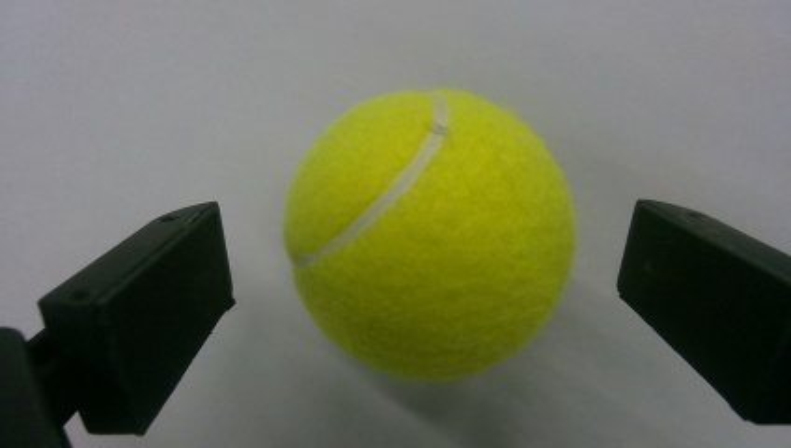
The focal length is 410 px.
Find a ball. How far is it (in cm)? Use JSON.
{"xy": [430, 232], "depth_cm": 6.9}
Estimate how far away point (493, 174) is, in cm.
7.2
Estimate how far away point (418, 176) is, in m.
0.071
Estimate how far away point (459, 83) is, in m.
0.149
